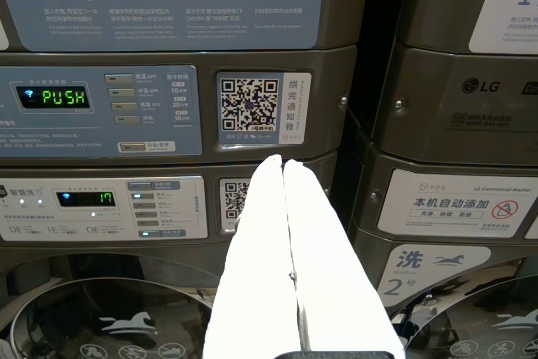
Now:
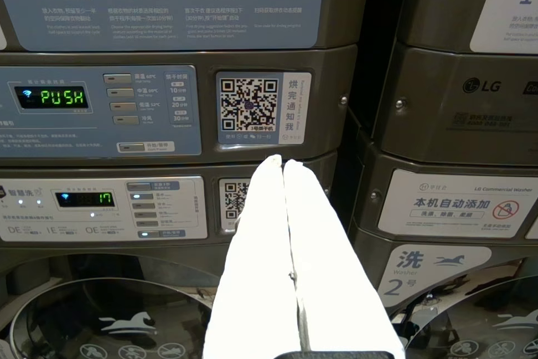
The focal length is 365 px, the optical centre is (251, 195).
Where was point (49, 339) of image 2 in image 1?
[49, 339]
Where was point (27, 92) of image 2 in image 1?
[29, 92]
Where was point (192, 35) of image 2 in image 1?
[193, 35]
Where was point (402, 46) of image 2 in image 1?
[401, 46]
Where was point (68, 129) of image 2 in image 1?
[69, 129]
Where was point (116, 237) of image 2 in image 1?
[117, 237]
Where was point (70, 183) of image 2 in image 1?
[71, 182]
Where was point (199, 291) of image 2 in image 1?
[199, 291]
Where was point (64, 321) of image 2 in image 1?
[64, 321]
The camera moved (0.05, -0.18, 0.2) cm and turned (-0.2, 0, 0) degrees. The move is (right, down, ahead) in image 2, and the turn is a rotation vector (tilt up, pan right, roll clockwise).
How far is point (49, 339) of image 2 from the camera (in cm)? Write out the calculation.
Match in image 1: (49, 339)
Lens distortion: small
With the camera's turn undone = (49, 339) rotated by (0.2, 0, 0) degrees = (49, 338)
Shift in y = 338 − 339 = -1 px, too small to triangulate
Depth by eye ≈ 67.7 cm
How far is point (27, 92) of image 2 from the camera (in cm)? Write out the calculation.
Match in image 1: (29, 92)
Lens distortion: small
With the camera's turn undone = (29, 92) rotated by (0.2, 0, 0) degrees = (29, 91)
Shift in x = 29 − 27 = 2 px, too small to triangulate
Depth by eye ≈ 36.6 cm
